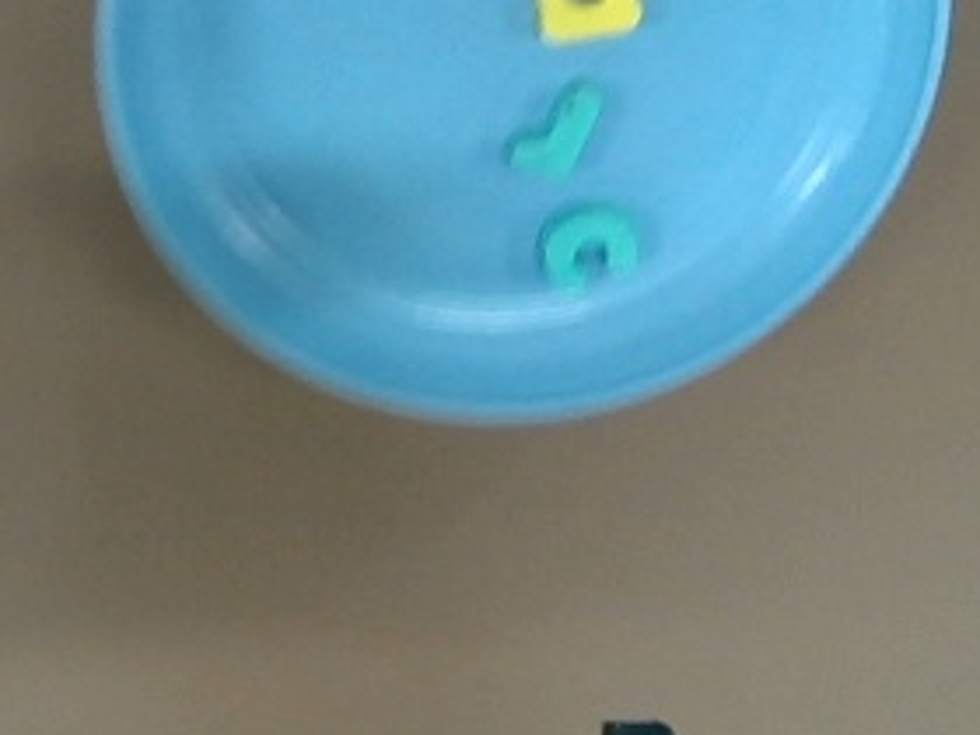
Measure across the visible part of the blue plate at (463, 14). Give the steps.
True size ≈ 19.6 cm
Opposite edges: (99, 14), (946, 14)
Size in the image = 946 - 99 = 847 px
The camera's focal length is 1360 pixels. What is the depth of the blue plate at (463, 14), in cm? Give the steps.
Distance = focal length · true size / size in the image = 1360 · 19.6 / 847 = 31.5 cm
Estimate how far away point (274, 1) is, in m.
0.325
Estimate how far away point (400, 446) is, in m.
0.394
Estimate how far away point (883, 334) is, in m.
0.379
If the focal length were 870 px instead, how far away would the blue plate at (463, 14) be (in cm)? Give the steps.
Distance = focal length · true size / size in the image = 870 · 19.6 / 847 = 20.1 cm
